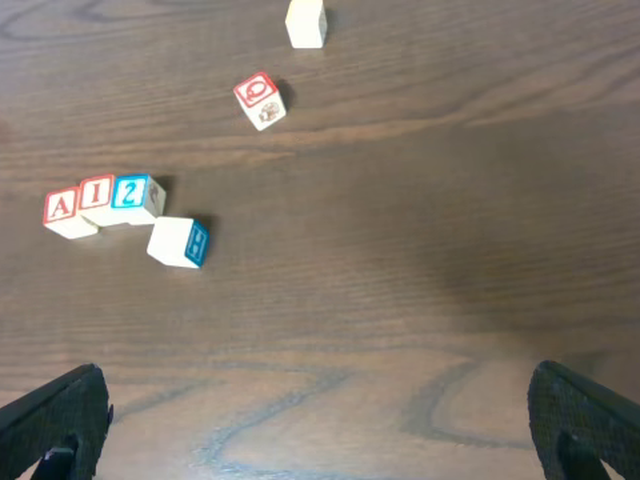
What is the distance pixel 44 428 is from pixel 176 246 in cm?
24.7

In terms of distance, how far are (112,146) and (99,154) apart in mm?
15

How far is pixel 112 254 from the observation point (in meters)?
0.358

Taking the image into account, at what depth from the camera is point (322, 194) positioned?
344mm

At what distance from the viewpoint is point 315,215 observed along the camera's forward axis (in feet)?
1.109

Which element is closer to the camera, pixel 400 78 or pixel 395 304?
pixel 395 304

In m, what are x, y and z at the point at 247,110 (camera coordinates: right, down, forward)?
(-0.060, -0.108, 0.357)

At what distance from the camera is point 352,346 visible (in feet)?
0.970

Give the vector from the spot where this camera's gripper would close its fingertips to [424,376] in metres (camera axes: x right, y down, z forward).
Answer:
(0.069, 0.054, 0.186)

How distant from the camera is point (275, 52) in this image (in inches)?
16.23

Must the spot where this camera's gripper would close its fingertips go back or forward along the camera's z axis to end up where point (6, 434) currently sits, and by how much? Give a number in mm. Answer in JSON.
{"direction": "back", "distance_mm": 28}

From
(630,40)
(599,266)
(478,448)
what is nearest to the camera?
(478,448)

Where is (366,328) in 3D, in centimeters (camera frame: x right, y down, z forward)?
(3.1, 6.1, 29.9)

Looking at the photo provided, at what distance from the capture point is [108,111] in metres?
0.422

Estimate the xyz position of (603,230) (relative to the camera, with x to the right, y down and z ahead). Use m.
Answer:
(0.193, -0.007, 0.296)

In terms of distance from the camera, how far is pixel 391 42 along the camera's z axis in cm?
39.2

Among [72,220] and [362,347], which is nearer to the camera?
[362,347]

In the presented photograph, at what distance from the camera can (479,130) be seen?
0.342m

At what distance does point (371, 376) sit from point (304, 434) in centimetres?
5.7

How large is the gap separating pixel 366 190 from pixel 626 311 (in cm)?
19.0

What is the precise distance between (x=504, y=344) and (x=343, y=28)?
31.2 cm

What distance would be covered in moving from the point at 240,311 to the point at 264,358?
0.039 meters

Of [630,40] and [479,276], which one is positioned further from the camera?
[630,40]

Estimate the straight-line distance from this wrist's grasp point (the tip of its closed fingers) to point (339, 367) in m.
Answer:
0.204

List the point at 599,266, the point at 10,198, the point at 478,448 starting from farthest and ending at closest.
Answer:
the point at 10,198 > the point at 599,266 > the point at 478,448

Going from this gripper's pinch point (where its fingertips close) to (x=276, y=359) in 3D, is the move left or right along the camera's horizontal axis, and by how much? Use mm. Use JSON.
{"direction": "left", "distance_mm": 28}

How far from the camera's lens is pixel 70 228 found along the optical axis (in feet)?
1.168
